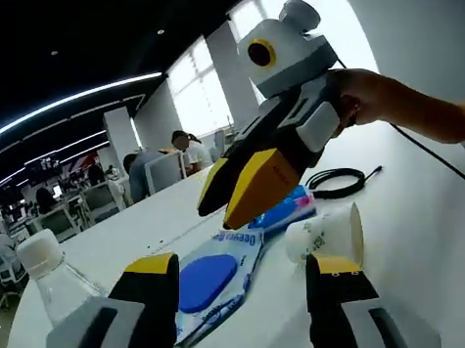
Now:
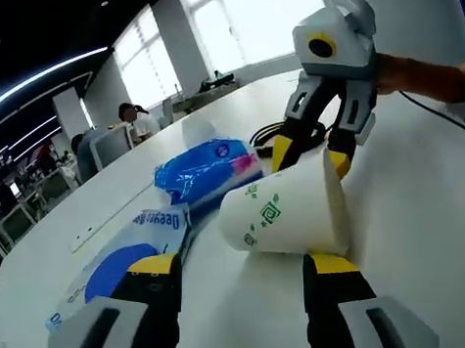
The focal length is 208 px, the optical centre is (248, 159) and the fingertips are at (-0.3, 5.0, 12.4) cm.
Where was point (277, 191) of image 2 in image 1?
[323, 228]
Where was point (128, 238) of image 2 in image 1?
[210, 249]
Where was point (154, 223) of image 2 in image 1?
[233, 240]
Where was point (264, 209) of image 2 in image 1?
[315, 240]
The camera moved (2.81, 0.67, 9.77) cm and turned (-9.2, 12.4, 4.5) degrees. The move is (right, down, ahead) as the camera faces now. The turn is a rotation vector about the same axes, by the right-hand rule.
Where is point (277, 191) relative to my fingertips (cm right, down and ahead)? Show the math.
Match in image 1: (323, 228)
Lens distortion: too large to triangulate
Depth ≈ 13.3 cm
Right of the camera = (x - centre x) × depth / focal length = (277 - 248) × 13.3 / 208 = 1.9 cm
Down from the camera = (y - centre y) × depth / focal length = (191 - 159) × 13.3 / 208 = 2.0 cm
From the fingertips = (right, down, depth) - fingertips = (1.9, 2.0, 13.3) - (-0.3, 5.0, 12.4) = (2.2, -3.0, 0.9) cm
Would the fingertips close on that exact spot? no
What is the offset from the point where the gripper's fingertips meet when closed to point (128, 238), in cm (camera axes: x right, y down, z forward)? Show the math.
Match in image 1: (210, 249)
Lens distortion: too large to triangulate
Depth ≈ 21.1 cm
Right of the camera ≈ -14.7 cm
Down from the camera ≈ 9.7 cm
From the fingertips = (right, down, depth) - fingertips = (-14.7, 9.7, 21.1) - (-0.3, 5.0, 12.4) = (-14.4, 4.7, 8.7) cm
Would the fingertips close on that exact spot? no
